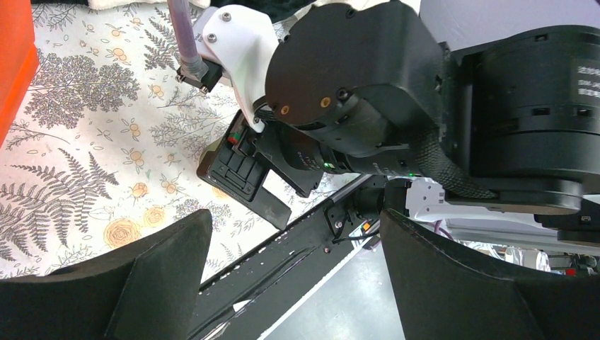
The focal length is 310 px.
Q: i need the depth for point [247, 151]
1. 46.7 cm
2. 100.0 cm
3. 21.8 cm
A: 3. 21.8 cm
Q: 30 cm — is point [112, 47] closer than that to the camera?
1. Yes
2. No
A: 2. No
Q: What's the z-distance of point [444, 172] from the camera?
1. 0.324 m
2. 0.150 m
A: 2. 0.150 m
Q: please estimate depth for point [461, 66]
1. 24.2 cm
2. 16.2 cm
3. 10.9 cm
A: 2. 16.2 cm
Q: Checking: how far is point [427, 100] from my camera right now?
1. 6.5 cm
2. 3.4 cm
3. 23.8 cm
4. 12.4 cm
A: 4. 12.4 cm
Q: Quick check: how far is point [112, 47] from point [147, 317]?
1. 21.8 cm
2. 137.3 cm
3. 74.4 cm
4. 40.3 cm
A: 4. 40.3 cm
